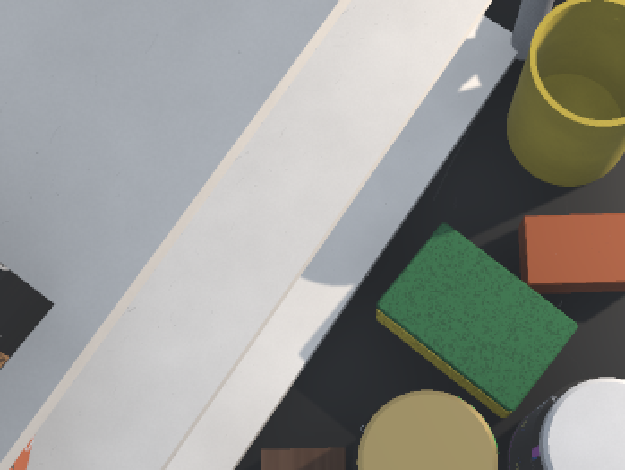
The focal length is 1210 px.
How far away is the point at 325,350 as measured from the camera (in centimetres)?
63.2

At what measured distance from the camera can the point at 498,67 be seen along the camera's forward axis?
2.156ft

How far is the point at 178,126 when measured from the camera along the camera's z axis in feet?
0.94

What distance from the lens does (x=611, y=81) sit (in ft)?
2.11

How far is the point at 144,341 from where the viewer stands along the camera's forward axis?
451 mm
